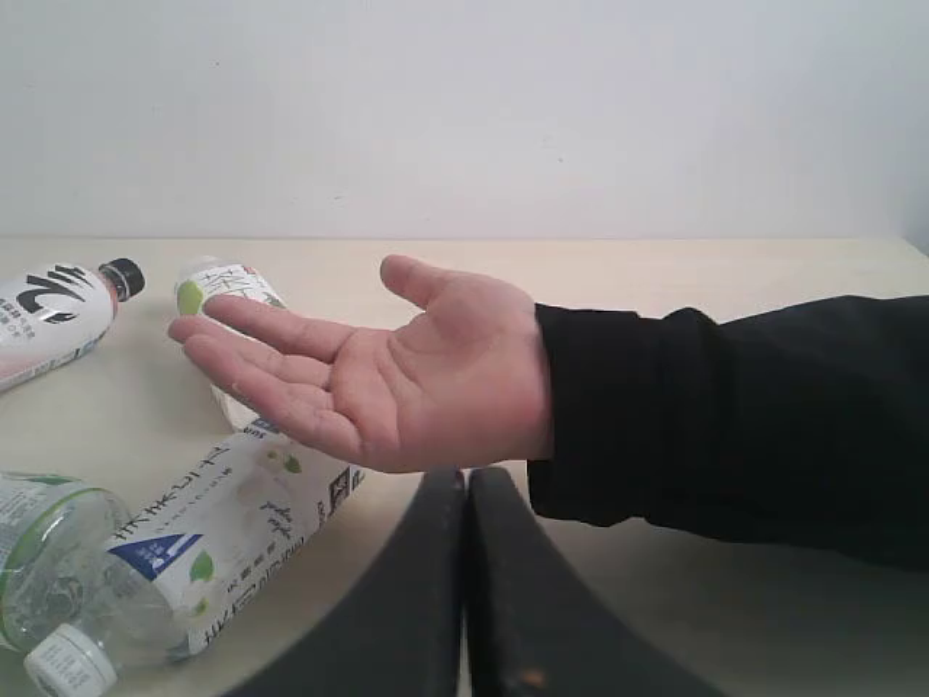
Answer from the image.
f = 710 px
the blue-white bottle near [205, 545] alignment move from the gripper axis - left by 4 in, then down by 5 in
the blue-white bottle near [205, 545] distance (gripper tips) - 8 in
